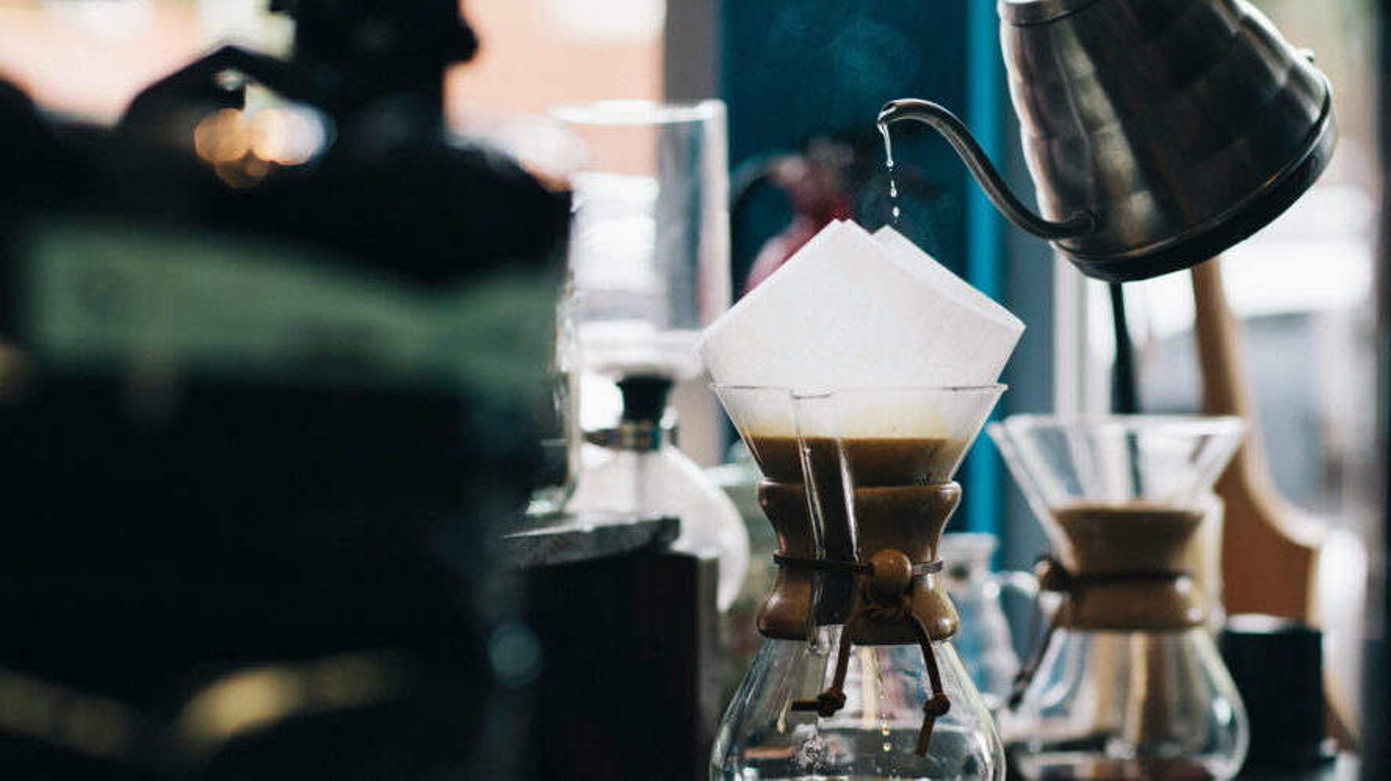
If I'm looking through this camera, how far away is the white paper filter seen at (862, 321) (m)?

1.22 metres

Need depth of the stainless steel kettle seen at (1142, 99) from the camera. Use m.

1.34 metres

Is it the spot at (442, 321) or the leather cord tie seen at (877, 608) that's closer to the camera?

The spot at (442, 321)

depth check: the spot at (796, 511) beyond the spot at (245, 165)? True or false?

True

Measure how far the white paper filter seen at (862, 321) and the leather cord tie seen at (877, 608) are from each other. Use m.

0.13 metres

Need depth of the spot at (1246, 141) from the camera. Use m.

1.33 metres

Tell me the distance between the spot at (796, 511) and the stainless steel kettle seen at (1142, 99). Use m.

0.28 metres

